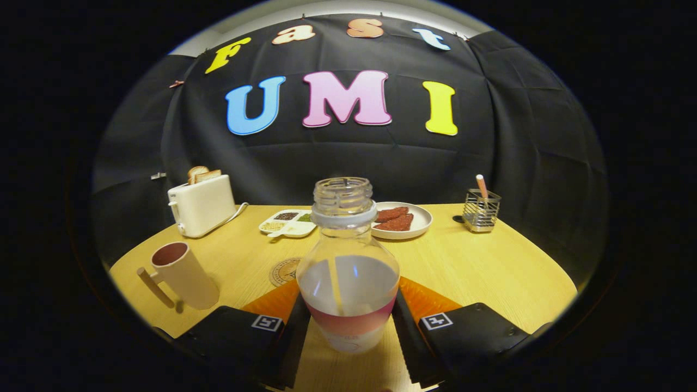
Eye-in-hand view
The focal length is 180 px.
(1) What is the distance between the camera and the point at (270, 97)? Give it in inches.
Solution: 21.8
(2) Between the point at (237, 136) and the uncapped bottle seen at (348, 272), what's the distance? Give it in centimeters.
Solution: 80.6
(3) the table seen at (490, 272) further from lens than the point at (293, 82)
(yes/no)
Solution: no
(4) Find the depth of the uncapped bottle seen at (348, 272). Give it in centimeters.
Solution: 8.7
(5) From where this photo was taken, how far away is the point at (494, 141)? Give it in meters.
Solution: 0.614
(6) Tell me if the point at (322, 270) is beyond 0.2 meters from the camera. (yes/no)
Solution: no
